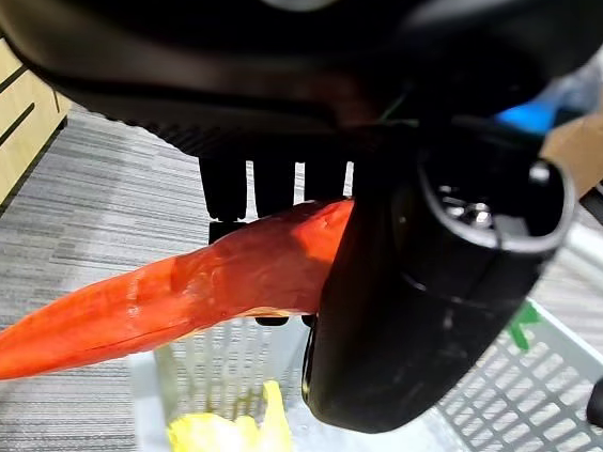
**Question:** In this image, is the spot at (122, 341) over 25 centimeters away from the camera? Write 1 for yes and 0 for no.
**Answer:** 0

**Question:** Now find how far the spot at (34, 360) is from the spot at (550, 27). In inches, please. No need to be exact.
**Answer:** ~6 inches

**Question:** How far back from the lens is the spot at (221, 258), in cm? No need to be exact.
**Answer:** Estimated at 10 centimeters.

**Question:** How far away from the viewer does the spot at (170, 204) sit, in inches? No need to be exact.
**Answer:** Looks like 40 inches.

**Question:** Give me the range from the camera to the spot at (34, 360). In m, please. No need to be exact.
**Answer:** The spot at (34, 360) sits about 0.10 meters away.

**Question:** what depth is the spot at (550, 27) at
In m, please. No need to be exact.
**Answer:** 0.04 meters or so.

